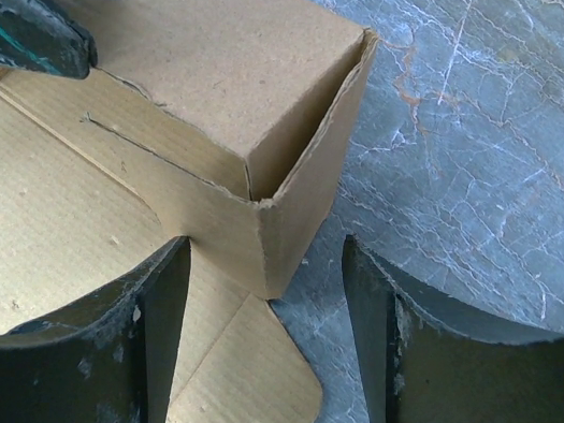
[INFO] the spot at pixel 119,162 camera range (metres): 0.20
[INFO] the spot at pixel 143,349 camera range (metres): 0.09
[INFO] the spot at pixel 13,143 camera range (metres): 0.20
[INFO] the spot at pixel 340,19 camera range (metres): 0.10
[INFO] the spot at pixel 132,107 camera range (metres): 0.10
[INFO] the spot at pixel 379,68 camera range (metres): 0.19
